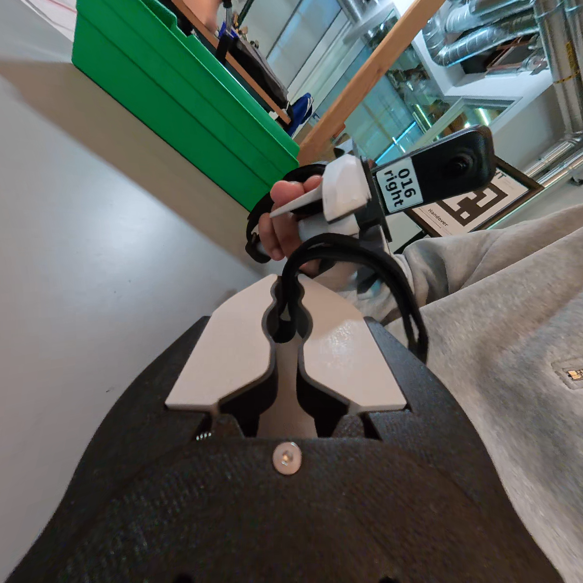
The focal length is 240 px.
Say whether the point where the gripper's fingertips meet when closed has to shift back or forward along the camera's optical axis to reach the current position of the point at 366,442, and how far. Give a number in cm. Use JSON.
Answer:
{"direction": "back", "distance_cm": 9.2}

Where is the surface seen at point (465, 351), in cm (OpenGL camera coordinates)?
(20.2, -7.0, -28.4)

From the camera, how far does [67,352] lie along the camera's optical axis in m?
0.117

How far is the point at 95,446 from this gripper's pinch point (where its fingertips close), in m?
0.108

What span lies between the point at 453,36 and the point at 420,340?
15.380 ft

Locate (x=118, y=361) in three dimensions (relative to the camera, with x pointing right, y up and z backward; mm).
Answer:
(-91, -37, -129)

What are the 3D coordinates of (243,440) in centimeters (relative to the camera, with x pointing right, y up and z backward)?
(-1.0, -3.2, -5.3)

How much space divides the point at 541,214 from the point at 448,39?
2.539 meters

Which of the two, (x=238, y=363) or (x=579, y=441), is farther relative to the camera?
(x=579, y=441)

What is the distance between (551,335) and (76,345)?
384 mm

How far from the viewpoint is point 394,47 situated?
218.1 centimetres

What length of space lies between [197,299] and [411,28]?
3180 mm

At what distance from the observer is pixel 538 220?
1.049 ft

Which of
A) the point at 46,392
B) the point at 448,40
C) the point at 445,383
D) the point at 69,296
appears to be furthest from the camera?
the point at 448,40

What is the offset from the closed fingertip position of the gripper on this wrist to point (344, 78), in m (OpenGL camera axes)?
(1.086, 4.325, -4.833)

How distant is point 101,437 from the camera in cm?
5.7

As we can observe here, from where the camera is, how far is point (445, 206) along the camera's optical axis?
0.810m

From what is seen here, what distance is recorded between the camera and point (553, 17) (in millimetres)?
1761

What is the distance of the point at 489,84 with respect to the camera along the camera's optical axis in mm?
2886

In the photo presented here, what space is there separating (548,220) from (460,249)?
0.313 ft

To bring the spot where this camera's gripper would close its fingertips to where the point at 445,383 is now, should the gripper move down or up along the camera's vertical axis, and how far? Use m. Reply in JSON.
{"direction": "down", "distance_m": 0.114}

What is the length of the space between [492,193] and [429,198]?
795 millimetres

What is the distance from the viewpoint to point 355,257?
0.112 metres

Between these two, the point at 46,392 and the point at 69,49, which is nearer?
the point at 46,392

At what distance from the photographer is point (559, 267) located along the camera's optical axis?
0.271m

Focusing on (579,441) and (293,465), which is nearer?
(293,465)

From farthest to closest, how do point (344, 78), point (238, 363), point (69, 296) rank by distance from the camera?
1. point (344, 78)
2. point (69, 296)
3. point (238, 363)
